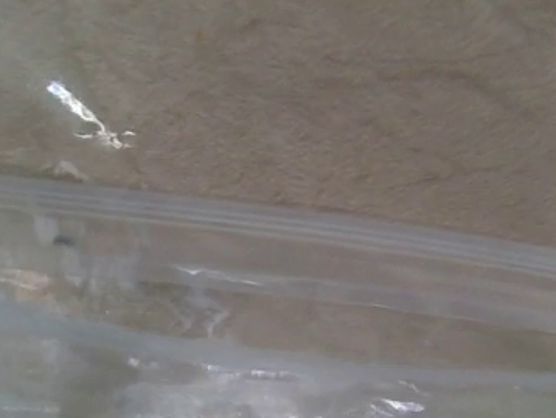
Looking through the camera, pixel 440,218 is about 0.093 metres away.
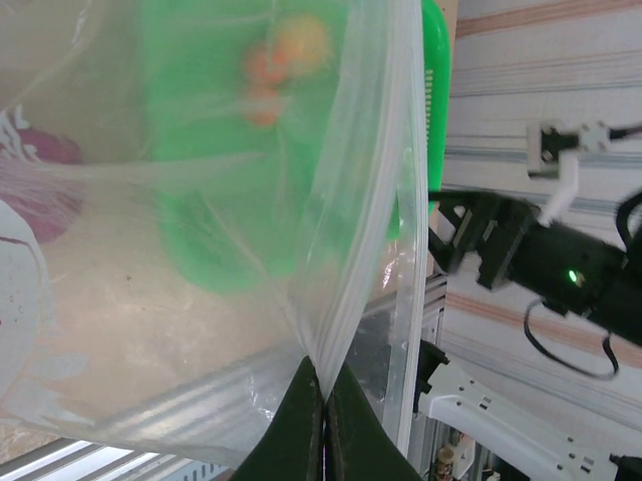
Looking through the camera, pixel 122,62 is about 0.323 metres away.
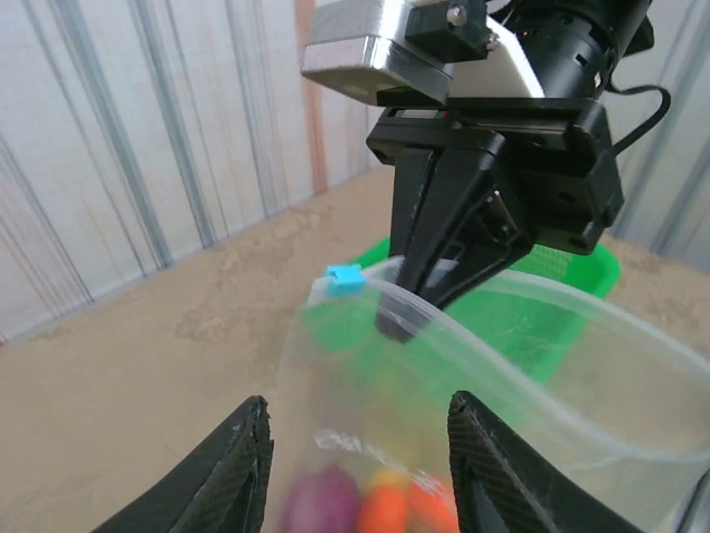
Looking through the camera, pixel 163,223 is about 0.713 metres away.
